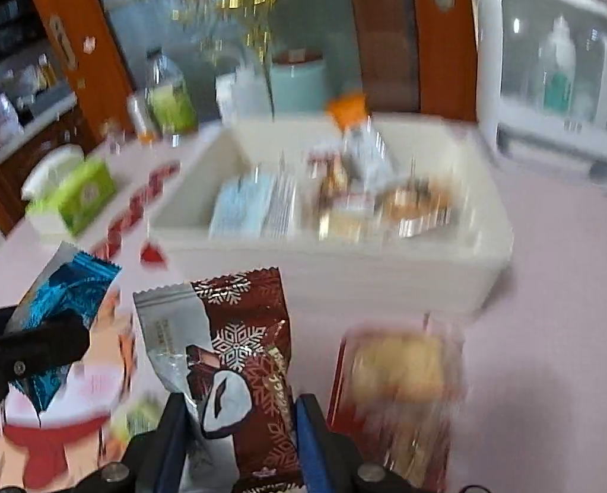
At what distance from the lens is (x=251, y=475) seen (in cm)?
9.8

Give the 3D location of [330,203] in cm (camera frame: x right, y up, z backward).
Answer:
(3.1, 4.9, -41.0)

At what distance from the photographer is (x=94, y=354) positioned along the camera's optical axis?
1.021 feet

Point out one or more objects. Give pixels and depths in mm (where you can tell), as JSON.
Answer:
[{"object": "red tray", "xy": [395, 375], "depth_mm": 242}, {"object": "white bin", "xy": [359, 269], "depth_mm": 283}, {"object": "clear door", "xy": [555, 79]}, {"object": "brown snowflake packet", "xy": [241, 375], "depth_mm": 108}]

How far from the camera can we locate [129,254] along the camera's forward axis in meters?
0.424

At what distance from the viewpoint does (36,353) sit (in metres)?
0.100

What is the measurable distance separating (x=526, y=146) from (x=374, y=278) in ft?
1.227

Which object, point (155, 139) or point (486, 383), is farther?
point (155, 139)

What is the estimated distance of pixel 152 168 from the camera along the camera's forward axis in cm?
60.1

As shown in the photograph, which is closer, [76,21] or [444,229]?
[444,229]

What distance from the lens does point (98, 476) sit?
60 mm

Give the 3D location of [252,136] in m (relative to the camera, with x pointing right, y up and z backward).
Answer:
(-0.065, 0.152, -0.479)

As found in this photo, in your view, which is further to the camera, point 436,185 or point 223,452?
point 436,185

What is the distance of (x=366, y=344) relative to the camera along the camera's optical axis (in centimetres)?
27.1

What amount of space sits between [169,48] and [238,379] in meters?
0.763

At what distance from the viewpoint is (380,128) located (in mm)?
440

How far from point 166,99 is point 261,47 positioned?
207 millimetres

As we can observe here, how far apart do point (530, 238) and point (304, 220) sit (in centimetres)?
28.0
